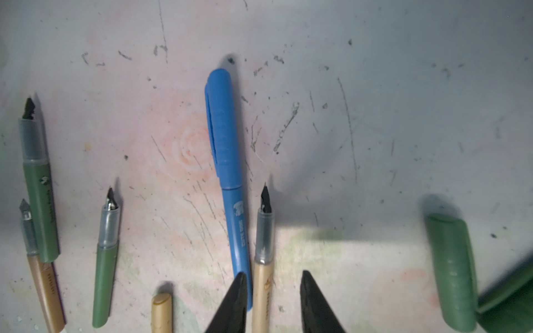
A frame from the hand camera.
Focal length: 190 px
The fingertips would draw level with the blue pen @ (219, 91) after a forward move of 41 millimeters.
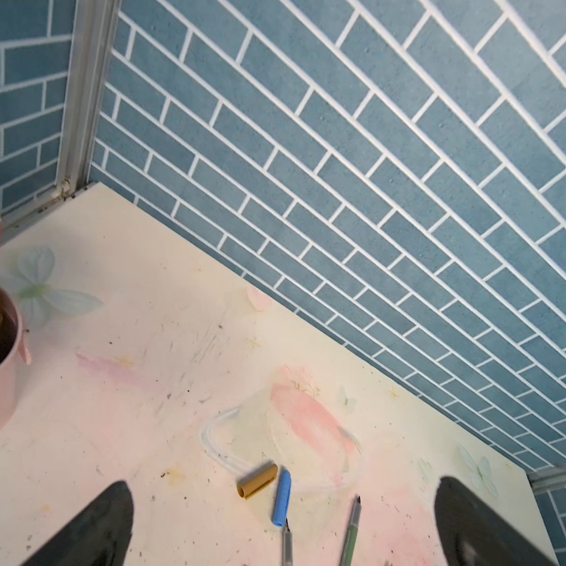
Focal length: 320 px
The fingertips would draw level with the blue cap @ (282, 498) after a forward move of 180 millimeters.
